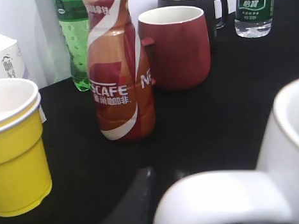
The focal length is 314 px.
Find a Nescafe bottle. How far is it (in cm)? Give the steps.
Pixel: (119, 67)
Endpoints: (87, 56), (136, 47)
Apparent size = √((136 − 87)² + (56 − 47)²) = 50 px
Real size ≈ 4.2 cm
Depth = focal length × real size / apparent size = 314 × 4.2 / 50 = 26.4 cm
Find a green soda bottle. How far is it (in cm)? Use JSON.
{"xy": [72, 23], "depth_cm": 35.1}
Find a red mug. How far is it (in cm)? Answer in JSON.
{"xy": [176, 44], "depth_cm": 34.6}
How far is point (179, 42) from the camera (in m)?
0.345
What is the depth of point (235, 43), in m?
0.484
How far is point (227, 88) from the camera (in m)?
0.365
